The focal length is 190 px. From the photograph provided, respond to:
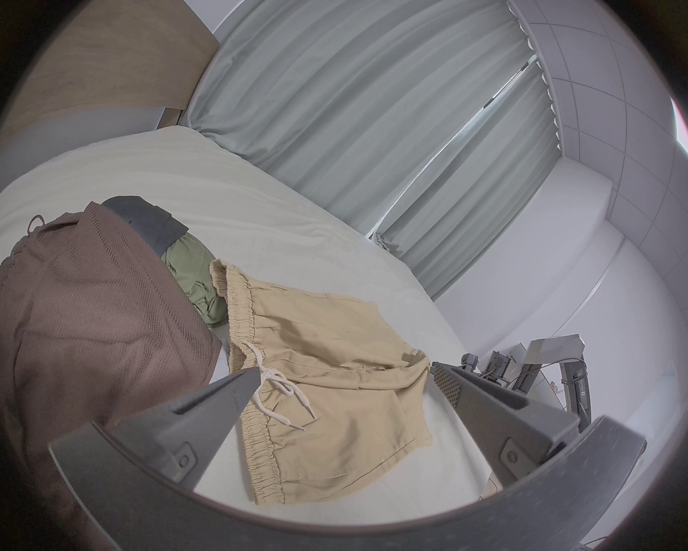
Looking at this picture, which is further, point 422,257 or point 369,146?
point 422,257

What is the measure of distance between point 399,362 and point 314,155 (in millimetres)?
1102

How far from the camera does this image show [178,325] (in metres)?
0.145

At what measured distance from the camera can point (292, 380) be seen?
22.4 cm

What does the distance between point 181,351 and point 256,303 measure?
97mm

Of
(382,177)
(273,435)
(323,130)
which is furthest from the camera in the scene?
(382,177)

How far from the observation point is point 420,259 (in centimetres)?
174.5

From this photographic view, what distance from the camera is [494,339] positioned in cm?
168.5

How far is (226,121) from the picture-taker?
683mm

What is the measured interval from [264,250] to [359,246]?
0.699m

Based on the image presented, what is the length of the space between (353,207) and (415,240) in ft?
2.162

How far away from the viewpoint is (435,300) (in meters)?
2.168

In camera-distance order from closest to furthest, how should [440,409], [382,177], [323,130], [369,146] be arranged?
[440,409] < [323,130] < [369,146] < [382,177]

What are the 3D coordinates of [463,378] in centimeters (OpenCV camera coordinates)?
(5.6, 4.8, 7.0)

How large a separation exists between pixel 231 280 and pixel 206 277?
4.7cm

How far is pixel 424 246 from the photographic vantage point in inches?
65.06

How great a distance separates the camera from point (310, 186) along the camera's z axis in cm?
108.0

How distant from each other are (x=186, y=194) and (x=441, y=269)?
2.073 m

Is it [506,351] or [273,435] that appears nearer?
[273,435]

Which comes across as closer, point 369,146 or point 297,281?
point 297,281

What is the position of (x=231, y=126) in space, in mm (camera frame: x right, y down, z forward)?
(-586, -778, 711)

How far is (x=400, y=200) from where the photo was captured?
1282 mm

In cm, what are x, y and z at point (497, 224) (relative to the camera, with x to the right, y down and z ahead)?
(167.8, -55.6, 162.3)
